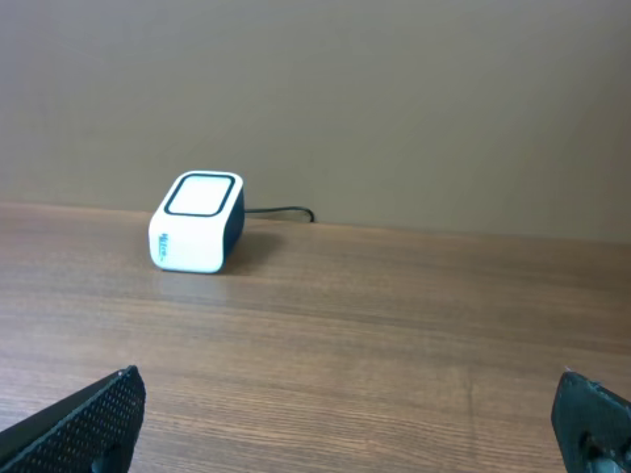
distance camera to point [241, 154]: 25 inches
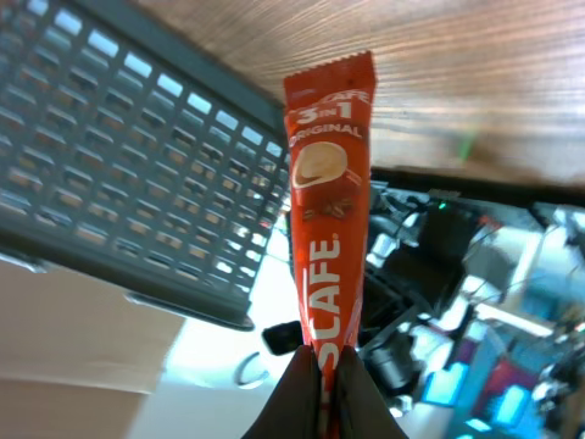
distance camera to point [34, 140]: 15 inches
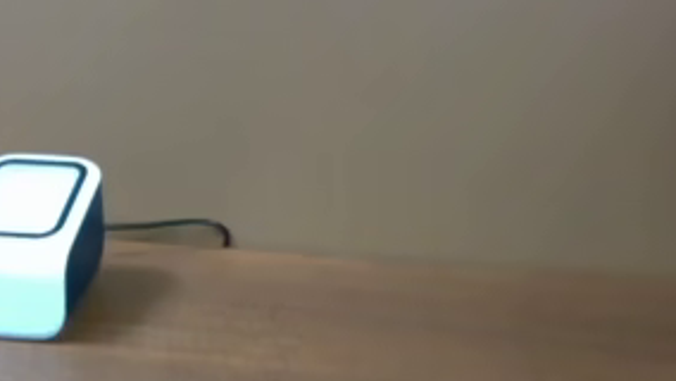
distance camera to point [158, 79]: 24 inches
